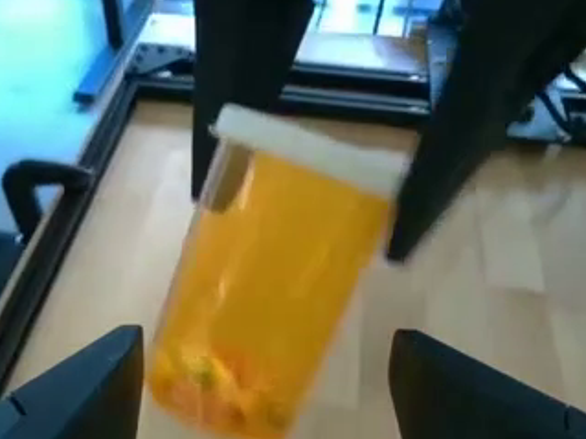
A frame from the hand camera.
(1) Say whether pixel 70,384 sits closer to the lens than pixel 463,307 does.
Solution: yep
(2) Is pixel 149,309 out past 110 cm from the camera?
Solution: nope
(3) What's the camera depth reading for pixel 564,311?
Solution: 51.9 cm
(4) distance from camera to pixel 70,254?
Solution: 51.8 cm
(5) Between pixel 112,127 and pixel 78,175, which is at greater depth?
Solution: pixel 112,127
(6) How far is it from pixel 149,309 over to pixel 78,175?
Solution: 16.9 cm
